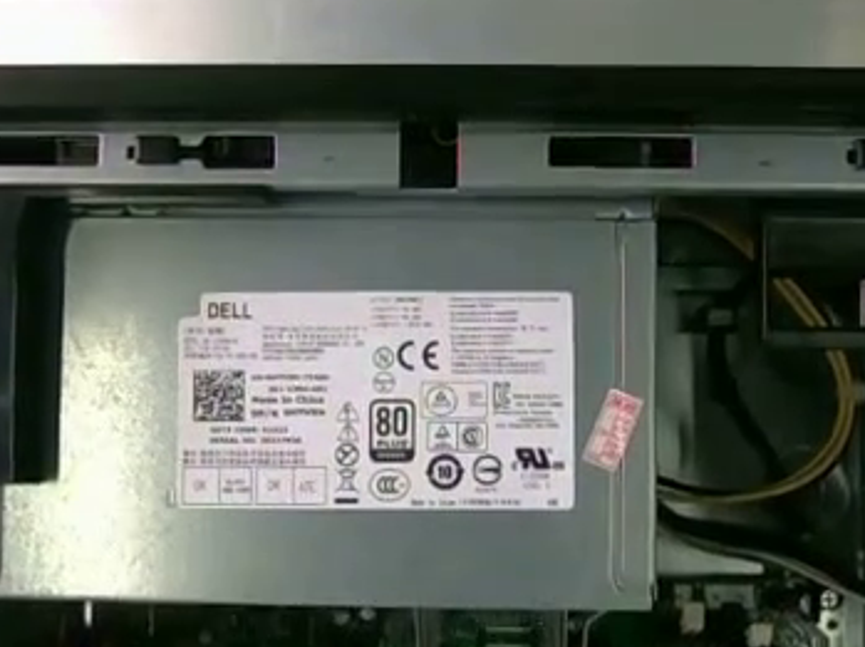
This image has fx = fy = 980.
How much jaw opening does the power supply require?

8 cm.

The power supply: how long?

11 cm.

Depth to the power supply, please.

19 cm.

